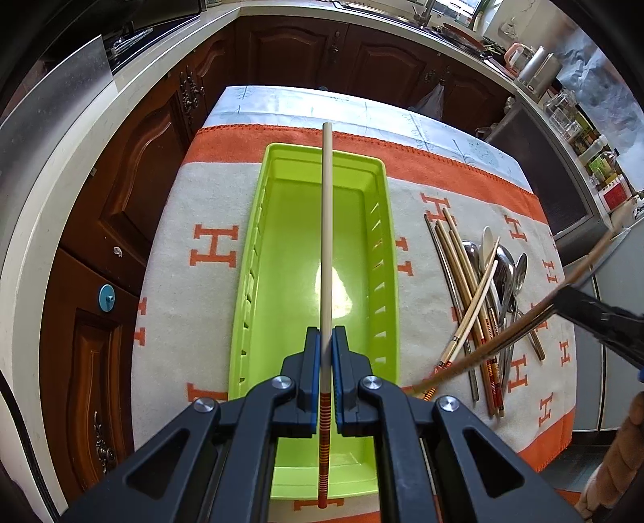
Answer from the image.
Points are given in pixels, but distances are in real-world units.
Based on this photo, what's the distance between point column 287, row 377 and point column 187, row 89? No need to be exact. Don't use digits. Twenty-three inches
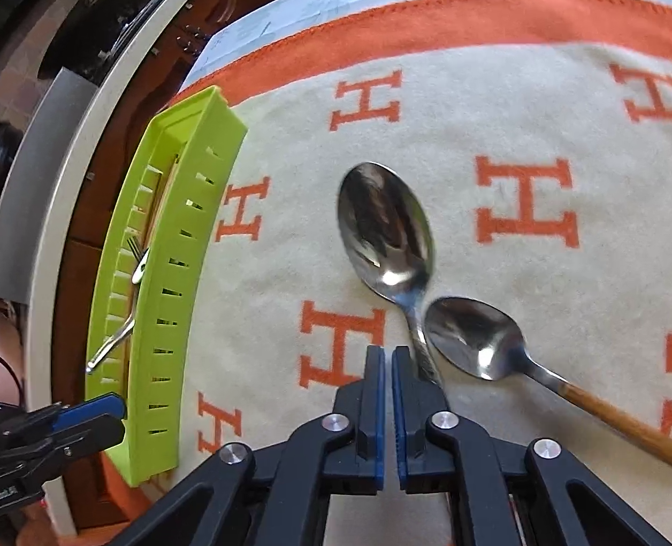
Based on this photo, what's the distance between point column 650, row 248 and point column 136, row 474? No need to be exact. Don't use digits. Thirteen inches
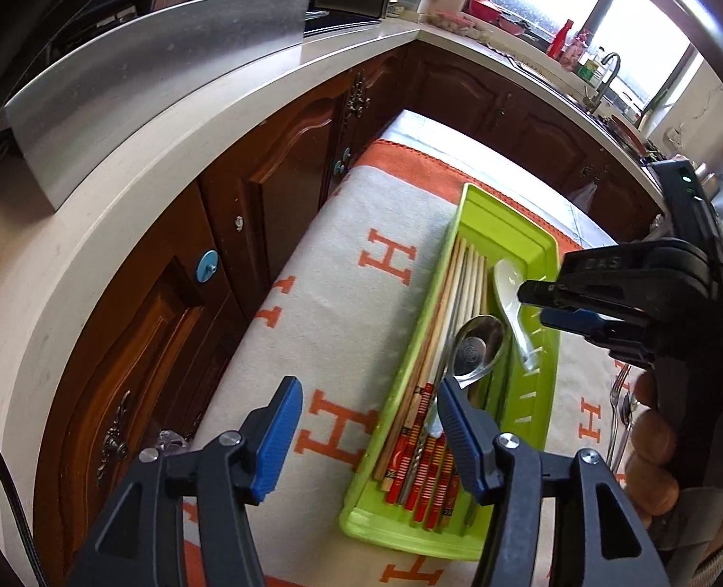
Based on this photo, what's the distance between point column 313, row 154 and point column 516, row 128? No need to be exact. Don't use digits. Twenty-eight inches
